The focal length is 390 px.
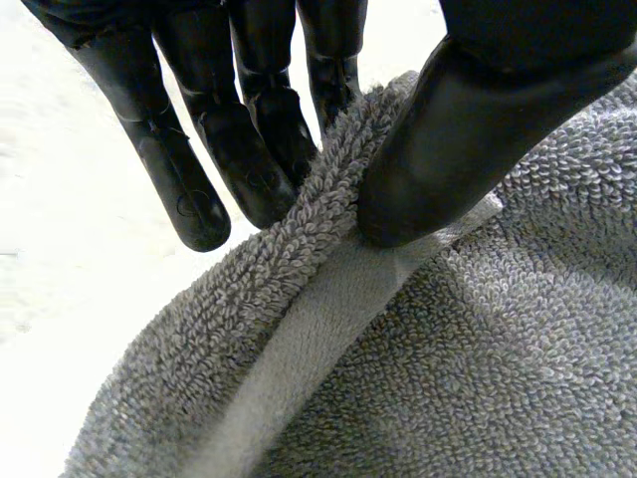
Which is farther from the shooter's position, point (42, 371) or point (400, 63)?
point (400, 63)

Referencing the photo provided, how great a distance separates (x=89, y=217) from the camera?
522 mm

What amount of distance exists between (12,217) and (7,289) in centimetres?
9.1

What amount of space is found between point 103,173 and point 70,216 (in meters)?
0.070

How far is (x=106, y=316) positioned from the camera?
0.467 meters

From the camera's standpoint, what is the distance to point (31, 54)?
46.8cm

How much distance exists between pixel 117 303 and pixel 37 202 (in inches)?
6.41

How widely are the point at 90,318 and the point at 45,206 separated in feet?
0.510

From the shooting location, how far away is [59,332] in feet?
1.560

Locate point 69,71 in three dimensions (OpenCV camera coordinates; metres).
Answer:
(-0.317, -0.217, 0.490)

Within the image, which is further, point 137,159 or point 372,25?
point 372,25

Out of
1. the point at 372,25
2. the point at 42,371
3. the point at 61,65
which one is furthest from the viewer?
the point at 372,25

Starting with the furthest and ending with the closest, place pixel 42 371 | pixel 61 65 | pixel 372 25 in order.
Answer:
pixel 372 25 > pixel 61 65 > pixel 42 371

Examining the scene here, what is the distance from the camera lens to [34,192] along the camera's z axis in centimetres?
48.7

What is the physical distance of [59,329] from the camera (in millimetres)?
483

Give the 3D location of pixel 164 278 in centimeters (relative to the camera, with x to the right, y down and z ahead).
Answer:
(-20.5, 4.8, 51.8)

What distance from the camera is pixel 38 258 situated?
49.8cm

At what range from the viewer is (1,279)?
481 millimetres

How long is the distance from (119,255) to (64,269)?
0.226 feet

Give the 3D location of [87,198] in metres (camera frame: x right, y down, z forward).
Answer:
(-0.310, -0.058, 0.518)

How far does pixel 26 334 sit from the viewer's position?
1.642 feet

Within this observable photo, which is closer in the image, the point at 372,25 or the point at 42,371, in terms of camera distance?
the point at 42,371

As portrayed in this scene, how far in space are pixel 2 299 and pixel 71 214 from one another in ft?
0.429
